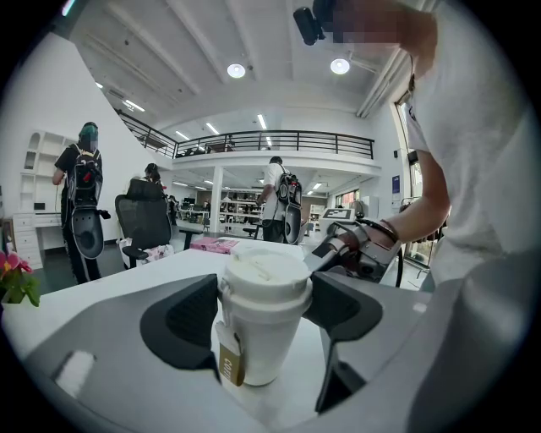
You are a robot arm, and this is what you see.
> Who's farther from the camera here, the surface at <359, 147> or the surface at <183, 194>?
surface at <183, 194>
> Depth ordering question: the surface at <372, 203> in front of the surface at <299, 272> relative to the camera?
No
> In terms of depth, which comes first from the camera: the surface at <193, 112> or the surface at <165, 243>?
surface at <165, 243>
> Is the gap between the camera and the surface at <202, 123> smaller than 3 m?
No
